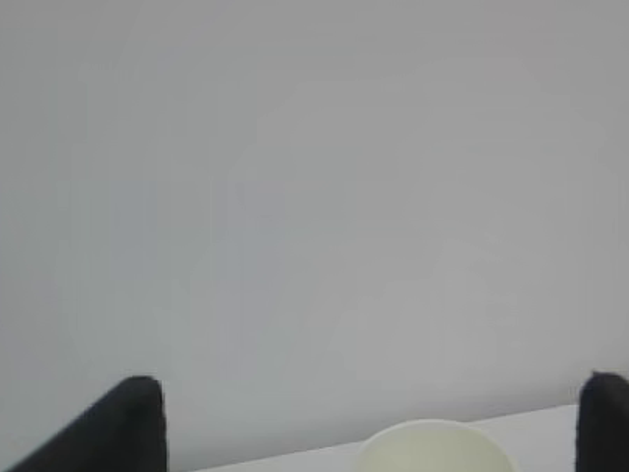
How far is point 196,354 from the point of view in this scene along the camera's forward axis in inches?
19.59

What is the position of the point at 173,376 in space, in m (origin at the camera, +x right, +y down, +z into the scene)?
(-0.091, 0.091, 0.504)

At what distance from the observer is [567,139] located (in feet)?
1.468

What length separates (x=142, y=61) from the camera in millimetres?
407

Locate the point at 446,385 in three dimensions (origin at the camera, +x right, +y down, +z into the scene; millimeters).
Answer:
(91, 104, 529)

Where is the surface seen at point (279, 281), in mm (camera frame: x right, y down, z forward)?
(-22, 28, 476)

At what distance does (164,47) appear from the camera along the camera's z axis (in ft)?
1.326

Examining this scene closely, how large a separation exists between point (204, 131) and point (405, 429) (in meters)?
0.193

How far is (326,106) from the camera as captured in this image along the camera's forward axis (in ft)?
1.396

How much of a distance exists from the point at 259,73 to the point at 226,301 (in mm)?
146

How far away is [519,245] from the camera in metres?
0.478

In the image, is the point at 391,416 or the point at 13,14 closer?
the point at 13,14

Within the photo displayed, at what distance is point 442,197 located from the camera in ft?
1.502

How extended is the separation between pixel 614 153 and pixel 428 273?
13.4 centimetres

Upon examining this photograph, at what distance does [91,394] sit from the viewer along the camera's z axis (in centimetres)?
50.6

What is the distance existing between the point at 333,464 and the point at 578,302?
19.7 centimetres

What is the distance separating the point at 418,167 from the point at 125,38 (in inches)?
6.91

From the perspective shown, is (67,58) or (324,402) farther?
(324,402)

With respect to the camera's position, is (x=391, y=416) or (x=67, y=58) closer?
(x=67, y=58)

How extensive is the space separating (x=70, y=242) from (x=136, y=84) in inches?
4.07

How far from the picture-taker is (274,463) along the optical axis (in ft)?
1.746
